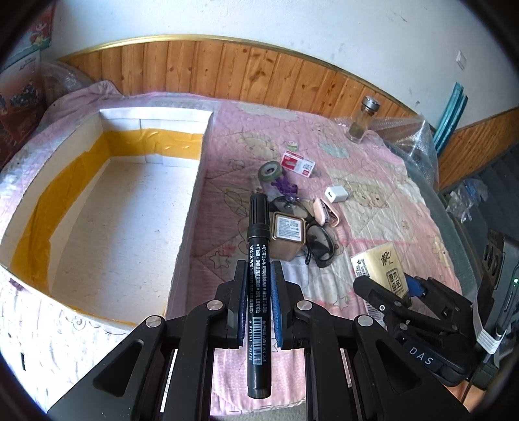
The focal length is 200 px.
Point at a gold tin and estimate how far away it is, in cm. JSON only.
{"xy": [289, 233], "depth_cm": 26.0}
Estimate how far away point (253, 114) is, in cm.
57.2
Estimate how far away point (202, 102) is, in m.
0.567
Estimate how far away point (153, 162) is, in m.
0.344
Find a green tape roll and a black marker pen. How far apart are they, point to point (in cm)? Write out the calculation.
Green tape roll: at (270, 170), depth ≈ 38.7 cm
Black marker pen: at (258, 246), depth ≈ 12.0 cm
Difference in the image plane ≈ 11.0 cm
Depth difference = 38.7 - 12.0 = 26.7 cm
Straight-line distance = sqrt(difference in the image plane^2 + depth difference^2) = sqrt(11.0^2 + 26.7^2) = 28.9 cm
